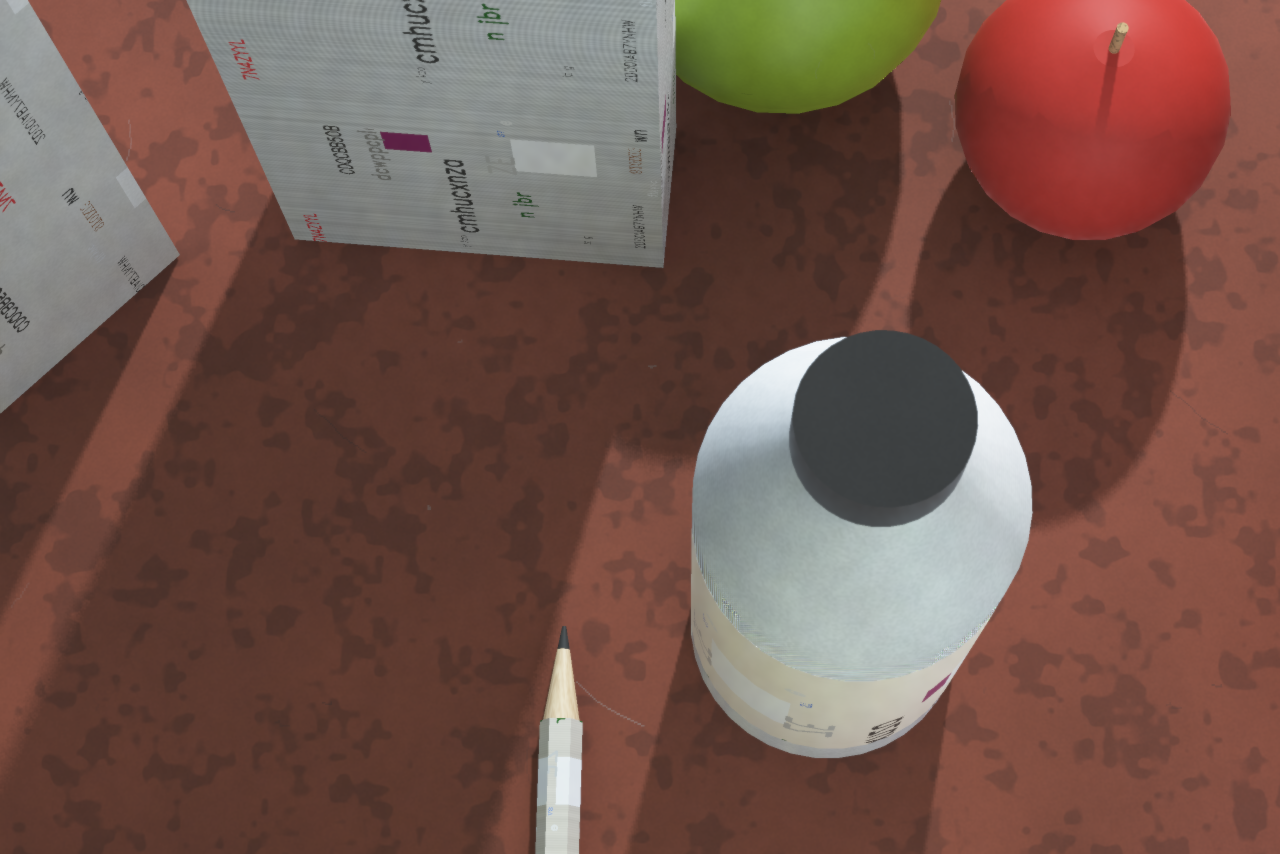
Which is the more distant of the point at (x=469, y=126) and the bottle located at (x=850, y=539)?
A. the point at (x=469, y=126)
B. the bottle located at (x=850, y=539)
A. the point at (x=469, y=126)
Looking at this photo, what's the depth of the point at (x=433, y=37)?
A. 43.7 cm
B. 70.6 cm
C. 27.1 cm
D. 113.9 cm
A. 43.7 cm
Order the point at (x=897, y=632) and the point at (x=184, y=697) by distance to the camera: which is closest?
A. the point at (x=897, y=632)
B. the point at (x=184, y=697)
A. the point at (x=897, y=632)
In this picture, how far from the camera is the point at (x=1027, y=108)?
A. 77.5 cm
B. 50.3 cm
B. 50.3 cm
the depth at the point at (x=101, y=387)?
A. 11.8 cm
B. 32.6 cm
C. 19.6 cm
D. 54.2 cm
D. 54.2 cm
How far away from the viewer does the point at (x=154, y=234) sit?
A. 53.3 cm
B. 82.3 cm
A. 53.3 cm
